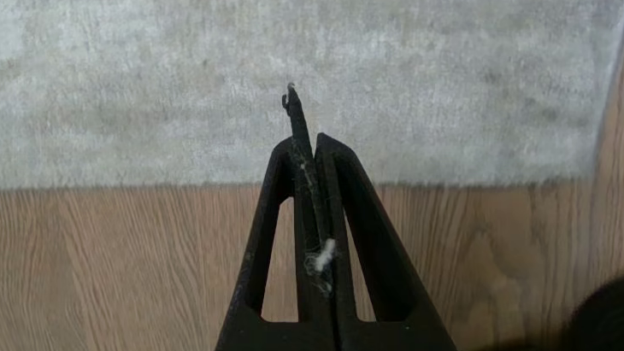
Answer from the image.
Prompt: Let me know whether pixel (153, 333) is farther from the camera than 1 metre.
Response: No.

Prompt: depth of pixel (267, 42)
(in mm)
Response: It's 450 millimetres away.

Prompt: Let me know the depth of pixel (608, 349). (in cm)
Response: I'd estimate 53.1 centimetres.

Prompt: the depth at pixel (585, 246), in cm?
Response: Around 55.7 centimetres.

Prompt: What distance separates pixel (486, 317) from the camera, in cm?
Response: Around 58.4 centimetres.

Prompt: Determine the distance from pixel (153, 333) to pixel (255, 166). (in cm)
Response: roughly 22.6 centimetres

